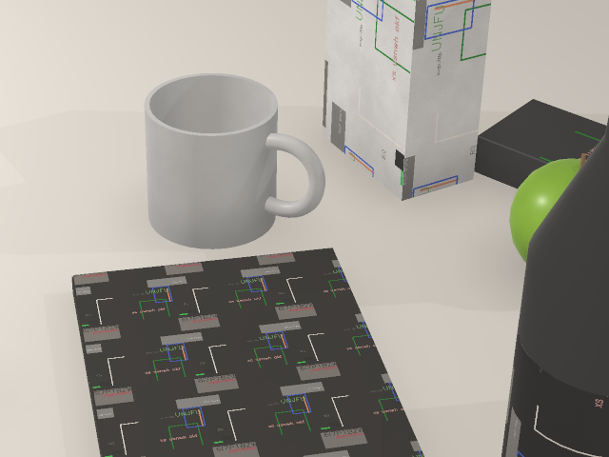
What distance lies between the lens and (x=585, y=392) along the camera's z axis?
0.551m

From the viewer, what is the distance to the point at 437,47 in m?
0.898

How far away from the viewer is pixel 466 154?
95.6 centimetres

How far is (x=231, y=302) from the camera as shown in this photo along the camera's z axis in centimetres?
82.8

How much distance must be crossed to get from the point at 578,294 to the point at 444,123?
408mm

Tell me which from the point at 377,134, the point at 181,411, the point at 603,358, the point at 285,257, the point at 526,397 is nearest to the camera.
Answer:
the point at 603,358

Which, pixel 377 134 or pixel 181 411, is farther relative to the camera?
pixel 377 134

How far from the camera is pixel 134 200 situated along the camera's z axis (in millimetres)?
939

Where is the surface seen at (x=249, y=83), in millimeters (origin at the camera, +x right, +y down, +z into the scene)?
(-34, -89, 912)

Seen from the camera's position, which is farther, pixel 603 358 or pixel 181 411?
pixel 181 411

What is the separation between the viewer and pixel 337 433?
0.737m

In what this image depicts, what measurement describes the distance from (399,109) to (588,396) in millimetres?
395

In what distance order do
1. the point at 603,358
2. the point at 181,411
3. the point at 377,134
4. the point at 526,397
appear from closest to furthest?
the point at 603,358 → the point at 526,397 → the point at 181,411 → the point at 377,134

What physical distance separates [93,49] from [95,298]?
340 millimetres

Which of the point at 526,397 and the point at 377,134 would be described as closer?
the point at 526,397

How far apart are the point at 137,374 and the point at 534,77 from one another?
45.5cm

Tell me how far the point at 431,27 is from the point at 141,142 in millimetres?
227

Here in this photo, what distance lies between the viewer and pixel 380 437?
735 mm

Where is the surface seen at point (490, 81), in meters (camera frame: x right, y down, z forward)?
(0.137, -0.108, 1.091)

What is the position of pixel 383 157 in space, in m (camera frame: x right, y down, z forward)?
(0.050, -0.045, 0.952)

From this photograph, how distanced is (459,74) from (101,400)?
12.43 inches

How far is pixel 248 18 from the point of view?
1.172m

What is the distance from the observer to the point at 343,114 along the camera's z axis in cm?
98.1
